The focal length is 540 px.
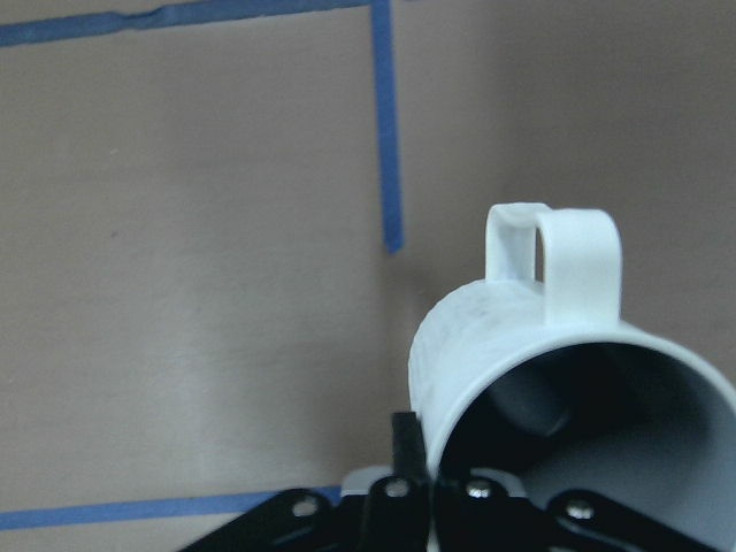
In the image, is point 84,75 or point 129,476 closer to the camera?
point 84,75

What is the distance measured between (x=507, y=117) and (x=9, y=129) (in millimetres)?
239

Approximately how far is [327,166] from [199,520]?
195 millimetres

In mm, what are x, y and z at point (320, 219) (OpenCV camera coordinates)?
(-28, -28, 263)

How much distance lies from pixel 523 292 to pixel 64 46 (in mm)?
238

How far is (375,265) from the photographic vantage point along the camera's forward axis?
0.266 meters

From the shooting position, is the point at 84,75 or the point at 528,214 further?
the point at 84,75

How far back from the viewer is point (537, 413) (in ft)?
0.683

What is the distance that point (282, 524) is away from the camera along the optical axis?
102 mm

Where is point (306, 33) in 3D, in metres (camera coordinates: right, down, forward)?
(-0.034, -0.114, 0.252)

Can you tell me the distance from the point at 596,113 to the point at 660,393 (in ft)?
0.461

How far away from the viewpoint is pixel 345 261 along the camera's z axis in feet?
0.871

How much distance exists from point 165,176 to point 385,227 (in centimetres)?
11.0

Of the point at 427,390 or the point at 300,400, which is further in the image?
the point at 300,400

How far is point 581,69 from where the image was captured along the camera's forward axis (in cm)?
25.5

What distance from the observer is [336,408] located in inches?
10.79

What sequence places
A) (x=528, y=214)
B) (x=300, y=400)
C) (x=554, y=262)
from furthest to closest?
(x=300, y=400) > (x=528, y=214) > (x=554, y=262)

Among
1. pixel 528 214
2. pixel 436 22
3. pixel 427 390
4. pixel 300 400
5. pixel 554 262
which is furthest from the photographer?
pixel 300 400

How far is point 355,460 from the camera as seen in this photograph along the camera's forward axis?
0.910 ft

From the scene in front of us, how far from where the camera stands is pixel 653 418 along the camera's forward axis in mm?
180

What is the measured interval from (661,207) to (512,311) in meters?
0.141

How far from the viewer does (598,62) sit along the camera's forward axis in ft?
0.837

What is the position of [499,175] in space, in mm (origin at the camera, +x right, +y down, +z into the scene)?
(59, -49, 261)
